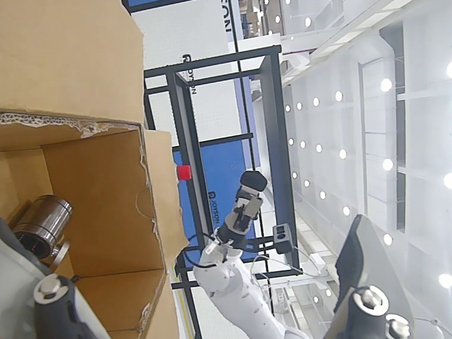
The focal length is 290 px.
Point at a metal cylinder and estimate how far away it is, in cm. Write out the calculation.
Position in the image: (40, 226)
Endpoints: (24, 212), (61, 235)
Size in pixels = sqrt((61 - 24)**2 + (235 - 212)**2) = 44 px
Real size ~ 5.0 cm
Depth = focal length * real size / size in pixels = 290 * 5.0 / 44 = 33.0 cm
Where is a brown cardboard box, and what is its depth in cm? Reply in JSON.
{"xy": [51, 117], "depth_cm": 18.1}
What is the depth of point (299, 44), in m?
5.342
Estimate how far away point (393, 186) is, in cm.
516.0
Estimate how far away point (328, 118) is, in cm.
622.0
